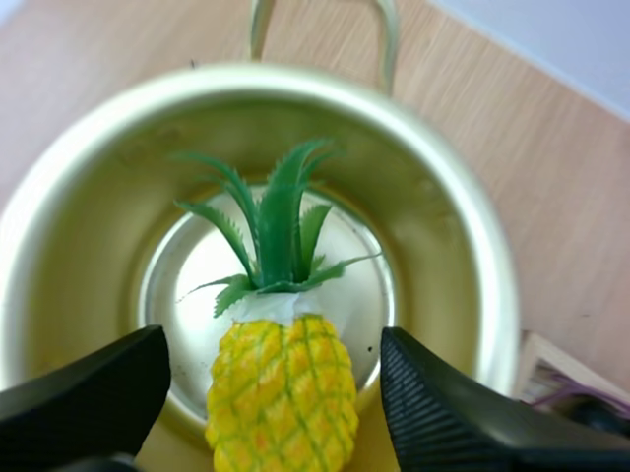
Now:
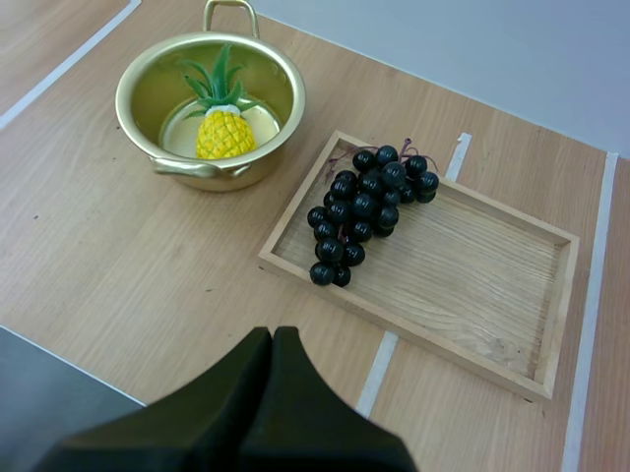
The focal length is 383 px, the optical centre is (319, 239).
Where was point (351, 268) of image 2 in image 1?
out of view
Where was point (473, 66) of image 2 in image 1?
out of view
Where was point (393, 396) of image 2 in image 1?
out of view
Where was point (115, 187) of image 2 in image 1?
hidden
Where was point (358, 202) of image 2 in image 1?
out of view
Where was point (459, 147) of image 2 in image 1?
out of view
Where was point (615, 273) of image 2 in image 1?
out of view
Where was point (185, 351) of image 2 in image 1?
out of view
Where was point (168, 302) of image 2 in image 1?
out of view
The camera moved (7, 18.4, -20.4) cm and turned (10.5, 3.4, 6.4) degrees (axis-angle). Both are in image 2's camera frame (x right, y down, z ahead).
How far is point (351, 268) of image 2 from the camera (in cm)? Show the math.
Match in image 1: out of view, so can't triangulate
Depth ≈ 34.7 cm
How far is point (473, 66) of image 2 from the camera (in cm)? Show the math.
Match in image 1: out of view, so can't triangulate
Depth ≈ 44.8 cm
